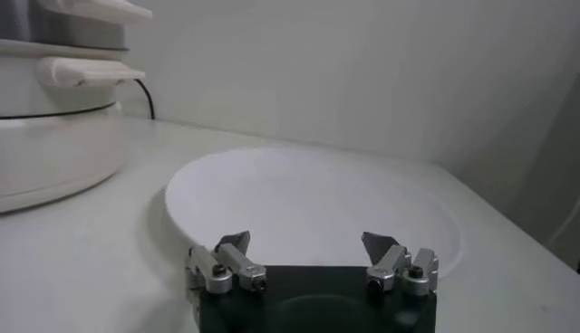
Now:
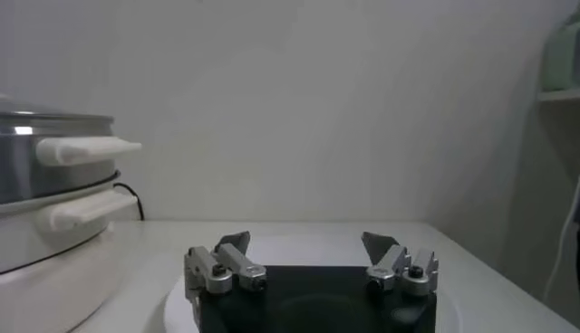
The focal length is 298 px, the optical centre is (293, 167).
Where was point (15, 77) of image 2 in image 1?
out of view
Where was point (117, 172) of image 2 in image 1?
[127, 49]
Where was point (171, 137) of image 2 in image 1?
[188, 34]
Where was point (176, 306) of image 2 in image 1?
[177, 187]
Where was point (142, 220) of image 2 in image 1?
[153, 119]
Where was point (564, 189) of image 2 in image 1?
out of view
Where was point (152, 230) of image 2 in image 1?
[161, 130]
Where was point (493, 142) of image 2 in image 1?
[534, 91]
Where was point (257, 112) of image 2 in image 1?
[283, 18]
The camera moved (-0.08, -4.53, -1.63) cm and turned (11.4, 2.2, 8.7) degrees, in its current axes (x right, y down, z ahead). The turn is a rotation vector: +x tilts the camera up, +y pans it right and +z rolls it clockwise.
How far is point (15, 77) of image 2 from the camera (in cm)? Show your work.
Same point in image 1: out of view, so can't triangulate
Depth ~ 61.7 cm
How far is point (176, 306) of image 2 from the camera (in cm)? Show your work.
Same point in image 1: (177, 187)
Lens distortion: small
Corrected for the turn = (177, 187) rotated by (-11.4, -2.2, -8.7) degrees = (168, 268)
Parallax in y = 268 - 306 = -38 px
Pixels from centre = 268 - 167 = 101 px
Depth = (focal length * move down - pixels from centre * move ahead) / parallax = (298 * (-4.53) - 101 * (-1.63)) / (-38) = (-1349.94 - (-164.63)) / (-38) = -1185.31 / (-38) = 31.2 cm
